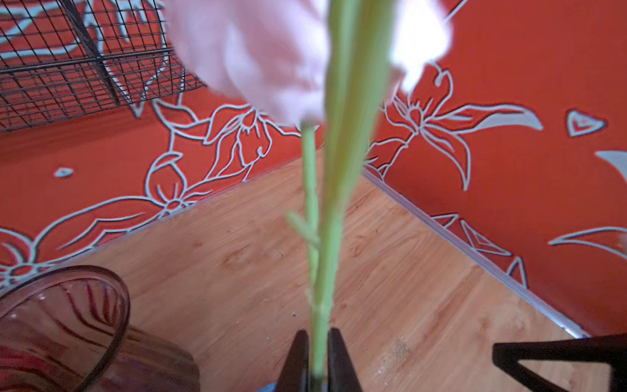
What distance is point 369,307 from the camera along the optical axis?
41.3 centimetres

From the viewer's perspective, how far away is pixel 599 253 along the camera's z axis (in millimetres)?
406

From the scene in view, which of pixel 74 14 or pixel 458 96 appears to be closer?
pixel 74 14

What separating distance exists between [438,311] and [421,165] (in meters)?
0.308

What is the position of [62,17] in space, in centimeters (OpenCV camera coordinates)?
(-29.0, -19.3, 29.5)

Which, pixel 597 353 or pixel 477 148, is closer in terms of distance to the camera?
pixel 597 353

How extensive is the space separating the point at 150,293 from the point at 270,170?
338 mm

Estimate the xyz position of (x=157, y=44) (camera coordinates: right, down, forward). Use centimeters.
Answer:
(-22.4, -20.2, 36.5)

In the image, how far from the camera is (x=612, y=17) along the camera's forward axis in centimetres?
30.8

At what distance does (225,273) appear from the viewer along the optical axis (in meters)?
0.433

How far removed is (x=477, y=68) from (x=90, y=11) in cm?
56.8

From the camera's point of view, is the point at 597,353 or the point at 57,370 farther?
the point at 57,370

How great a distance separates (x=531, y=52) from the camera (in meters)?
0.376

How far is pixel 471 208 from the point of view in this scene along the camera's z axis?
1.774 feet

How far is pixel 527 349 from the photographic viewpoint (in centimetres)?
17.2

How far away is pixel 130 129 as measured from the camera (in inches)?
15.93

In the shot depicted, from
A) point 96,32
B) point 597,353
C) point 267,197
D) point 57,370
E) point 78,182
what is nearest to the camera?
point 597,353

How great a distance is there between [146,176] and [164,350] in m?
0.303

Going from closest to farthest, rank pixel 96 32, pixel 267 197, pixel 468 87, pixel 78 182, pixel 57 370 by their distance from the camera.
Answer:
pixel 57 370
pixel 96 32
pixel 78 182
pixel 468 87
pixel 267 197

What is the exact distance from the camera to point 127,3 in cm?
32.2

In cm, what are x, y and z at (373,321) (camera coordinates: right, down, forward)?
(9.5, 18.6, 39.7)

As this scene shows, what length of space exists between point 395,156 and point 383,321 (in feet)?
1.259

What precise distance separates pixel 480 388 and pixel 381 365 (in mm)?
137
